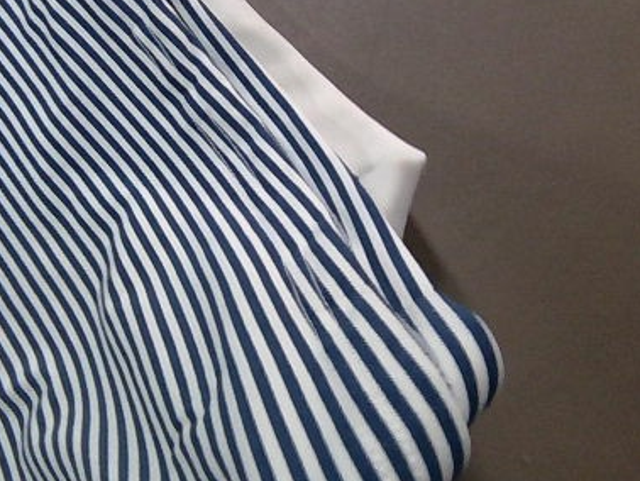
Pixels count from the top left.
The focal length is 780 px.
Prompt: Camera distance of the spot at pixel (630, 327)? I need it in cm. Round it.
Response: I'd say 30 centimetres.

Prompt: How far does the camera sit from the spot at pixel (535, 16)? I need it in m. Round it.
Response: About 0.32 metres.

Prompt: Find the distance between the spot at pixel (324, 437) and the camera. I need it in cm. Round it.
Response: I'd say 21 centimetres.

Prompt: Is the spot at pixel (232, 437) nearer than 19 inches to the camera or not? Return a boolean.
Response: True

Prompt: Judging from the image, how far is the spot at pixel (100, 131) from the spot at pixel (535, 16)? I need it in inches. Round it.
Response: Estimated: 7 inches.

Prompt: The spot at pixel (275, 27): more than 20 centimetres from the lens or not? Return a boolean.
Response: True

